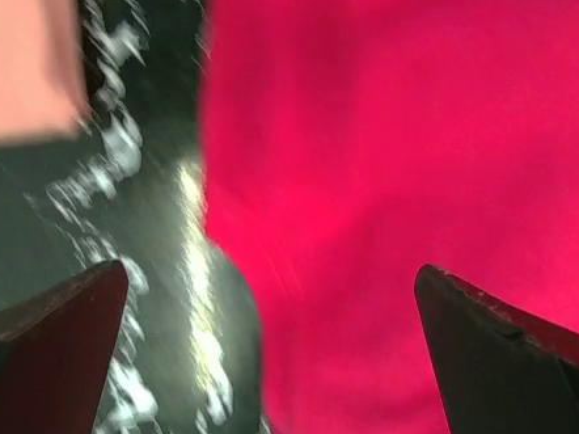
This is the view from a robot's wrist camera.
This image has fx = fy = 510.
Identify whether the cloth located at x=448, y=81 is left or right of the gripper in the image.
right
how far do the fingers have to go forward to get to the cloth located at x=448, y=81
129 millimetres
